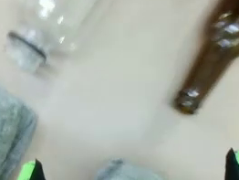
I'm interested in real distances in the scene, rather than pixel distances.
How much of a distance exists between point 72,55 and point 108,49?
1.41 inches

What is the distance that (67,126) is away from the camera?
316 mm

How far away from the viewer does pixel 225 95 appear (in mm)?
336

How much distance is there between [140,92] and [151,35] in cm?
6.1

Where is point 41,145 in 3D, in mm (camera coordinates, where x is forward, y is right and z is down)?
(311, -75, 53)

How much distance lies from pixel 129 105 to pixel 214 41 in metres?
0.10

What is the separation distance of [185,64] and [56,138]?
0.15 meters

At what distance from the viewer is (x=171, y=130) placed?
1.069 ft

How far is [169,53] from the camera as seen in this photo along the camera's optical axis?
13.26 inches

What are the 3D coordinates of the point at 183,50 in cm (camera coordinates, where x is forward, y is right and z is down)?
(33.9, 6.6, -4.0)

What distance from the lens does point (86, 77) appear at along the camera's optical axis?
0.33 meters

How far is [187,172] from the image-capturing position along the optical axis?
1.053ft

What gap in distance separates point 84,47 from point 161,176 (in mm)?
148

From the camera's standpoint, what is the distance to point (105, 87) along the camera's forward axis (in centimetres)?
32.6

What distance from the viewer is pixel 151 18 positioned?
34.0 cm

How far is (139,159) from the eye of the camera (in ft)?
1.04

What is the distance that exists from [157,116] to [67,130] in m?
0.09

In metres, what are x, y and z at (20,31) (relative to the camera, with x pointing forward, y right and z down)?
(0.313, -0.097, -0.057)
